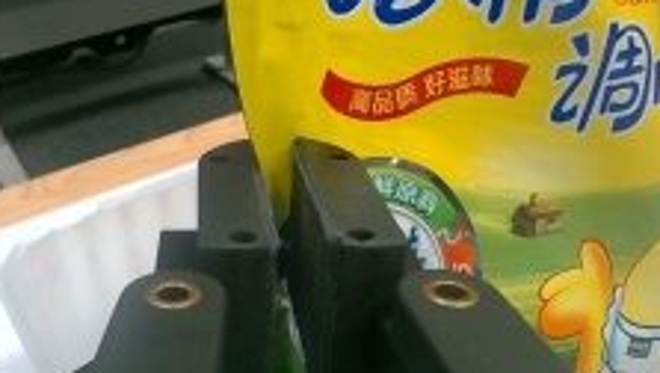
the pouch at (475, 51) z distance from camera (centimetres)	10.9
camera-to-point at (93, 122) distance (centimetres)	173.6
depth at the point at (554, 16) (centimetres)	11.0
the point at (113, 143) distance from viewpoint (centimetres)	165.5
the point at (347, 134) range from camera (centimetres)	10.6
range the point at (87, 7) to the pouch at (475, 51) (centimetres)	173.8
